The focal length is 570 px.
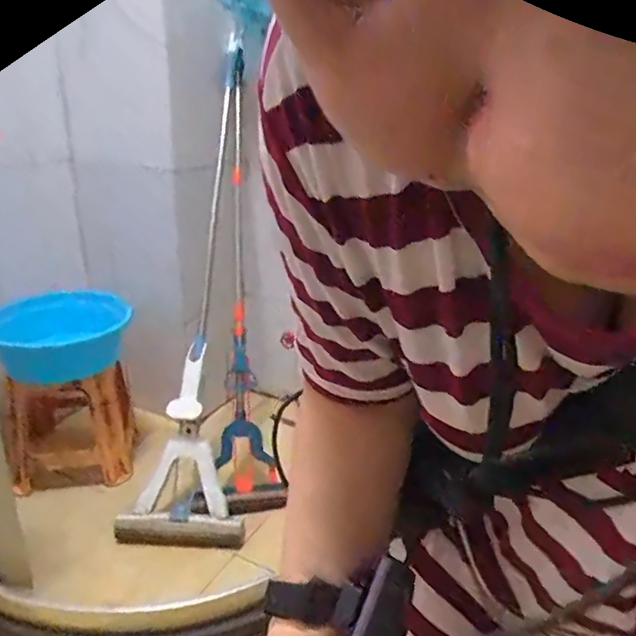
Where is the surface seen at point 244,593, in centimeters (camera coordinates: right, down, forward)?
(-13.4, 50.1, 102.9)

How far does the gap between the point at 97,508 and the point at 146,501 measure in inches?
11.97

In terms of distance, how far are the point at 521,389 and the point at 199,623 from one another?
94.3 centimetres

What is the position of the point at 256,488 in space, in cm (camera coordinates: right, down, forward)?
(-14.8, 41.4, 137.4)

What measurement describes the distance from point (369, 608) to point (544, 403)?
0.617ft

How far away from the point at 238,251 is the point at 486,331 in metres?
1.21

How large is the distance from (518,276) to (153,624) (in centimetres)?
102.0

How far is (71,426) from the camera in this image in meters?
1.52

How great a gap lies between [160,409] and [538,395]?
1500 mm

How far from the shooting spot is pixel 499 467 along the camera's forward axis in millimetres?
393

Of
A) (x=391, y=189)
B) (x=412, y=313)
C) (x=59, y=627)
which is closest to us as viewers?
(x=391, y=189)

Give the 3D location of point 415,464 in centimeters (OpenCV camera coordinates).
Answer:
(7.8, 11.8, 45.6)

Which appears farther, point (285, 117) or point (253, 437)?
point (253, 437)

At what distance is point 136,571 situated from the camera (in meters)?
1.26

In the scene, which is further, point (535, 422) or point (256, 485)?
point (256, 485)

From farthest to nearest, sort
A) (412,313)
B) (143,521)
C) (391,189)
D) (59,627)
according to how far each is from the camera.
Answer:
(143,521) > (59,627) > (412,313) > (391,189)

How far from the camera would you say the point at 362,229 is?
29.0 cm

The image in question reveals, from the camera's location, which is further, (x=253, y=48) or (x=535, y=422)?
(x=253, y=48)

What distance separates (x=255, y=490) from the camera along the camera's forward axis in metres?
1.36

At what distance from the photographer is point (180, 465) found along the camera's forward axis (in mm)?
1285

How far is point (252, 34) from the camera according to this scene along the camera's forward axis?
149.3cm

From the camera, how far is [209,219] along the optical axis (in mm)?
1401

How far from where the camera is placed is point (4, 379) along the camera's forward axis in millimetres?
1290
